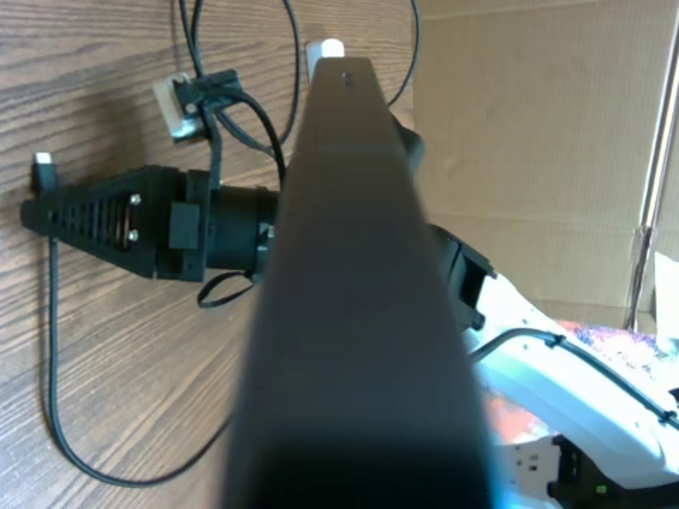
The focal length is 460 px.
> Tell me the distance from the camera to pixel column 211, row 323.
About 45.3 cm
> camera to pixel column 384, row 48 distance pls
About 76.3 cm
> Give me the depth of pixel column 205, row 231.
About 27.2 cm
> How far from the camera would you say pixel column 137, row 245 is?
About 27.4 cm
> I need to know: is pixel column 287, row 74 over 130 cm from the camera? (yes/no)
No
